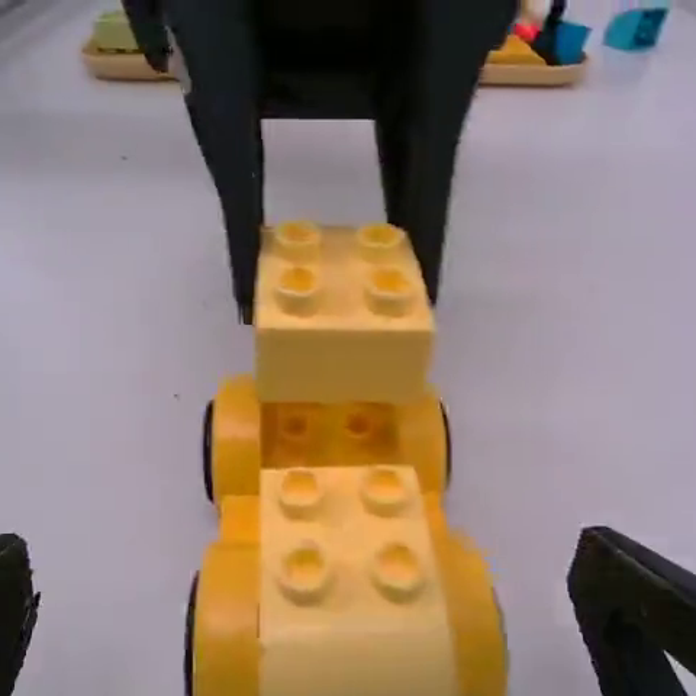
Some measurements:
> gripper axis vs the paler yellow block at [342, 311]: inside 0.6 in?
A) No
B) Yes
A)
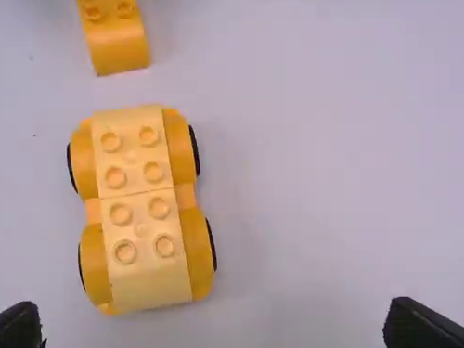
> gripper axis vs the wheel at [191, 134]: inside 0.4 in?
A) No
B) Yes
A)
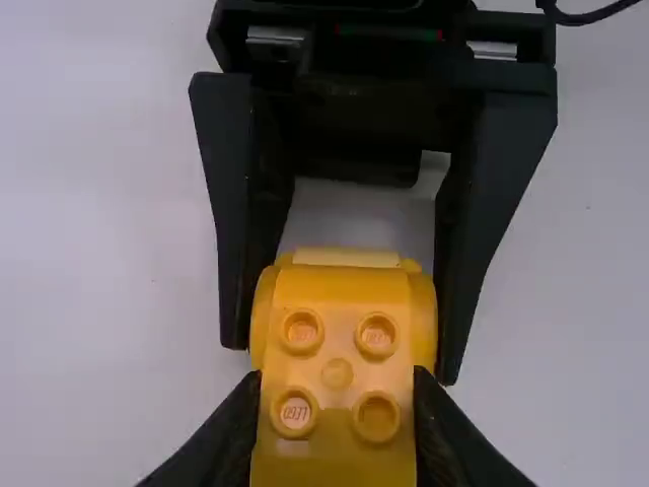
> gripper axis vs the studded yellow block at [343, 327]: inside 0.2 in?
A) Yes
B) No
B)
